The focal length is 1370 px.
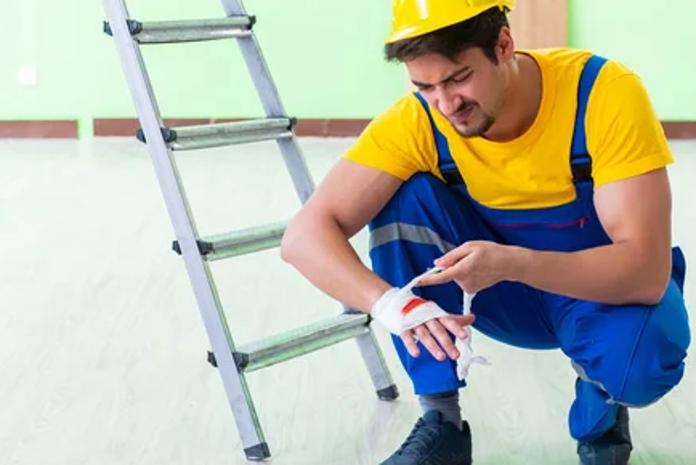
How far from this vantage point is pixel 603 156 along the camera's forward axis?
235cm

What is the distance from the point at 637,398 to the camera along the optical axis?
98.0 inches

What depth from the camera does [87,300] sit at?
4201 mm

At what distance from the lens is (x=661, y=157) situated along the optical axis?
233 cm

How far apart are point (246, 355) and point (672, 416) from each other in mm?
968

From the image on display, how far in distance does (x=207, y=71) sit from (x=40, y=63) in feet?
3.34

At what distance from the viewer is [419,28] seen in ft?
7.33

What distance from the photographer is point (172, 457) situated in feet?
9.11

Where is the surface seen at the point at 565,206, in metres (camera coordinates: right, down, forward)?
(0.39, -0.05, 2.49)

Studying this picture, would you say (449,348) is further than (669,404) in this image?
No

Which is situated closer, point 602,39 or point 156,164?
point 156,164

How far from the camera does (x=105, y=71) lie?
8.27 meters

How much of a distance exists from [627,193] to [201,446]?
42.2 inches

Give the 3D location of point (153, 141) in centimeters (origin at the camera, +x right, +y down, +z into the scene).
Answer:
(-40, -18, 278)

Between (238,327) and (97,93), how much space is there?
15.2 feet

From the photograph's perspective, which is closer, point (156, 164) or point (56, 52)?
point (156, 164)

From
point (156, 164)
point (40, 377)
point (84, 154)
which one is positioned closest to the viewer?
point (156, 164)

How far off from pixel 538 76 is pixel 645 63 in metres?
5.87

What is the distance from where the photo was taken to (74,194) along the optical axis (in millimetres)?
6204

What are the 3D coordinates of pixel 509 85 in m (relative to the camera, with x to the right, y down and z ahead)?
(0.28, -0.25, 2.37)

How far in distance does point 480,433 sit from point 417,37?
1.02m

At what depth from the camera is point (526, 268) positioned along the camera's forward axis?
2260 millimetres

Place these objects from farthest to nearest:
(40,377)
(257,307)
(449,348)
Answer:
1. (257,307)
2. (40,377)
3. (449,348)
